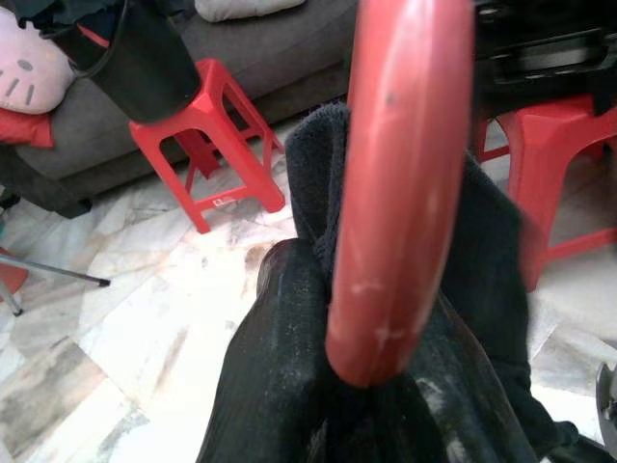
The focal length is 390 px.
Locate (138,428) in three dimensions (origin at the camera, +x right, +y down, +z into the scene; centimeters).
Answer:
(-43.4, 50.3, 97.1)

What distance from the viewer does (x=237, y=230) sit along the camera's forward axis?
4.183 ft

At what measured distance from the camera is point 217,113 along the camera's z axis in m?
1.058

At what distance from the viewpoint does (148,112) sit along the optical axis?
0.993m

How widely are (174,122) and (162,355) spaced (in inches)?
25.31

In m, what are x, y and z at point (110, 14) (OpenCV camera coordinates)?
(-0.424, -0.454, 0.820)

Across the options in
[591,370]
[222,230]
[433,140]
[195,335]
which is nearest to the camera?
[433,140]

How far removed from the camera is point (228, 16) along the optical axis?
124.4 cm

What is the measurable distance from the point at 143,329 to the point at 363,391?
124.6cm

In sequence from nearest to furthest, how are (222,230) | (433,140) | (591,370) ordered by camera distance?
(433,140), (591,370), (222,230)

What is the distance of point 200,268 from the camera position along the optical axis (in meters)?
1.232

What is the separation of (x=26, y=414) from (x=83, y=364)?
19.9 centimetres

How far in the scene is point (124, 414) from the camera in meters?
1.012

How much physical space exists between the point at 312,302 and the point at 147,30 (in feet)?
3.299

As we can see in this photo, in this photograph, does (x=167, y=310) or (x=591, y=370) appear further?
(x=167, y=310)

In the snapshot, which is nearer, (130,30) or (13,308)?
(130,30)

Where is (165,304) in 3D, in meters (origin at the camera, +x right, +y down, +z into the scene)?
(-0.446, 0.231, 1.191)

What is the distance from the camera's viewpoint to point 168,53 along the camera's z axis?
0.932m

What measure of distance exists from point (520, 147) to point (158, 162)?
931 millimetres

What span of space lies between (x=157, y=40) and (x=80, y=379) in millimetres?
965

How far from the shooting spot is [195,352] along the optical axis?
1.046 m

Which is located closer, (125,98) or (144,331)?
(125,98)

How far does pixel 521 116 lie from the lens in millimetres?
613
